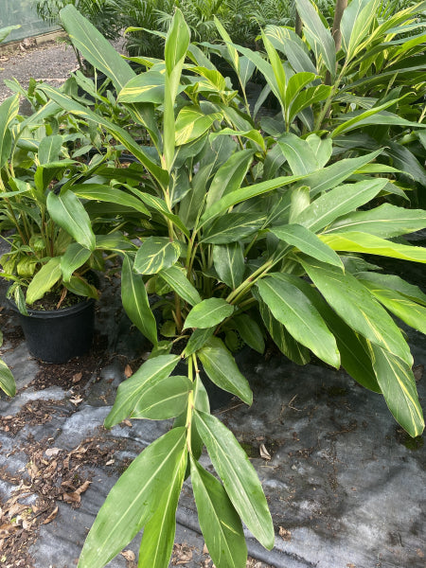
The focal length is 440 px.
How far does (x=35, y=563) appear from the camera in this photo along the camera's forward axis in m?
0.96

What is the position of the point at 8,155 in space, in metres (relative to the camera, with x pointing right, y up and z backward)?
(-0.55, 0.34, -1.17)

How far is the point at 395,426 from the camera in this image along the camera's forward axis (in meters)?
1.24

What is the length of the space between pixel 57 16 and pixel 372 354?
376 centimetres

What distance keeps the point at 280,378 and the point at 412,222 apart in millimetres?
716

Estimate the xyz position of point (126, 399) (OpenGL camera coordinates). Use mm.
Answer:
(-168, -225, -855)

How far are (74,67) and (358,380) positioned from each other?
4.23 m

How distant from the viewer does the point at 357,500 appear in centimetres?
107

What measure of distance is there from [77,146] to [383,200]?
60.1 inches

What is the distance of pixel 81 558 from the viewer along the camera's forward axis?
0.63 metres

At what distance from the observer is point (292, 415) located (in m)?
1.28

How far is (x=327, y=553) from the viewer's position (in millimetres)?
972

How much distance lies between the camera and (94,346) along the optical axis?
59.0 inches

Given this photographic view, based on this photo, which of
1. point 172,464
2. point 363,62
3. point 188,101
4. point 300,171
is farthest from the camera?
point 363,62

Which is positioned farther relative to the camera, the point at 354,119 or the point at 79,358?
the point at 79,358

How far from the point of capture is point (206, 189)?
3.91ft

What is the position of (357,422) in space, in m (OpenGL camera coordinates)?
(0.41, -0.39, -1.25)

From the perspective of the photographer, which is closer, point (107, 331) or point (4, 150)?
point (4, 150)

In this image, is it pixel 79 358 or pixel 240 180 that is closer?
pixel 240 180

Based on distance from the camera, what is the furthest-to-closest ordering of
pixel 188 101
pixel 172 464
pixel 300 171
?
1. pixel 188 101
2. pixel 300 171
3. pixel 172 464

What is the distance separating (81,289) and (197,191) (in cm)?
45

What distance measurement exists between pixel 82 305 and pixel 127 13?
8.85ft

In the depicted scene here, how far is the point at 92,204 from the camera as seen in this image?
1.13 m
